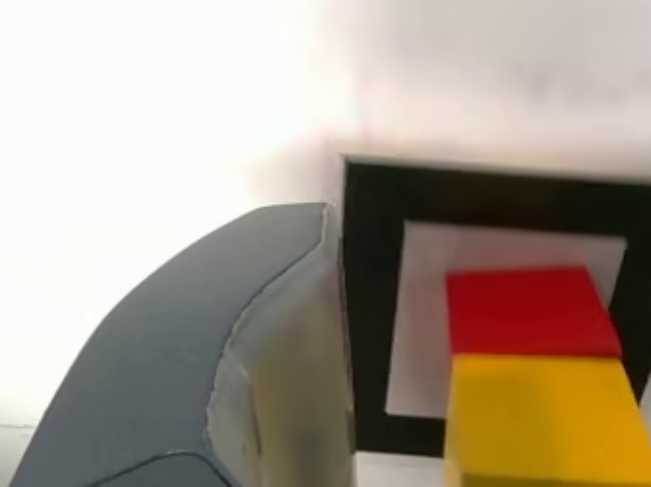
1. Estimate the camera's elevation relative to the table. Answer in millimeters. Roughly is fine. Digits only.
187
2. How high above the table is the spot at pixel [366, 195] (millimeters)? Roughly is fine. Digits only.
0
